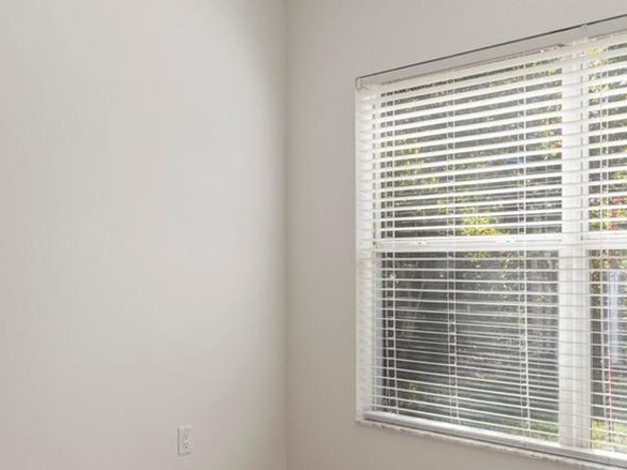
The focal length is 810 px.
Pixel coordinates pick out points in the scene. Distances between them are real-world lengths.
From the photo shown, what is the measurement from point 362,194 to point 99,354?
1387 millimetres

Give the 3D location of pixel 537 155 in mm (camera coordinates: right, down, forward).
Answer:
(837, -299, 3156)

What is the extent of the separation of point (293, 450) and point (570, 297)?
164 cm

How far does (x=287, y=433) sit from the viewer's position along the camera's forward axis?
4022 mm

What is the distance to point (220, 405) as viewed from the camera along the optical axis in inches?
146

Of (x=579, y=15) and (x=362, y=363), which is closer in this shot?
(x=579, y=15)

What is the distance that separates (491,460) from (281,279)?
1.34 m

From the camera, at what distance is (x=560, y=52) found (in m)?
3.07

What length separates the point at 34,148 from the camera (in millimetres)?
3000

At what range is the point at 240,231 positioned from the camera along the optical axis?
12.5 feet

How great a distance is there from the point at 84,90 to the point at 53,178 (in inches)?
15.2

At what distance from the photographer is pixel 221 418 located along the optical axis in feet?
12.1

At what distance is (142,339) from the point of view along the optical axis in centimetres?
337

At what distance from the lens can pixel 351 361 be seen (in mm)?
3742

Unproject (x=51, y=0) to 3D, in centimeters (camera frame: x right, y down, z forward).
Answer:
(-102, -91, 307)

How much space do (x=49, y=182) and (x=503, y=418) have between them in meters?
2.00

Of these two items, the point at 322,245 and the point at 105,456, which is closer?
the point at 105,456

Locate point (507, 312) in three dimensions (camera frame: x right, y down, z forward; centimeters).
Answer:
(75, 31, 326)

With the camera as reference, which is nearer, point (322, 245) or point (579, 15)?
point (579, 15)

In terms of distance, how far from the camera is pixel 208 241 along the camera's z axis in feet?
12.0

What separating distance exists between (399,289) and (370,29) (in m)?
1.18
